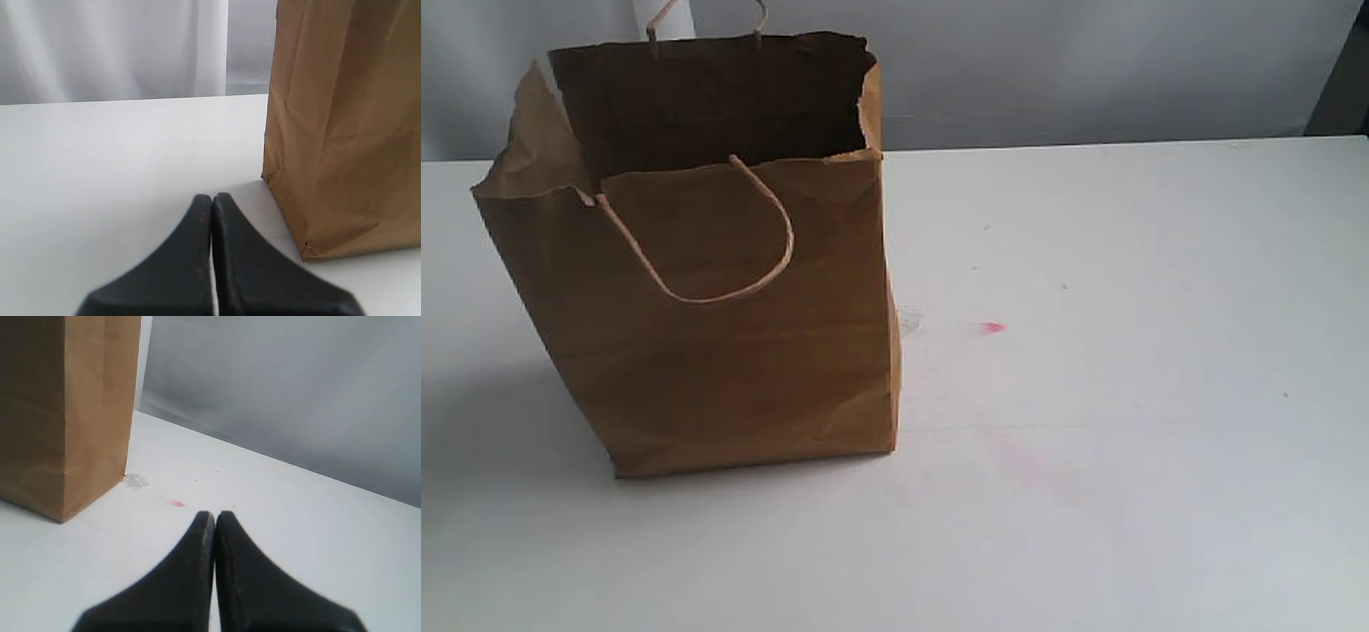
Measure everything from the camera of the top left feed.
<question>What depth would a depth sensor at the camera report for the bag located at (342, 126), in inches?</question>
<answer>9.6</answer>
<question>For the bag located at (342, 126), what's the left/right correction for the gripper, in inches? Use signs: + is right.</question>
<answer>3.8</answer>
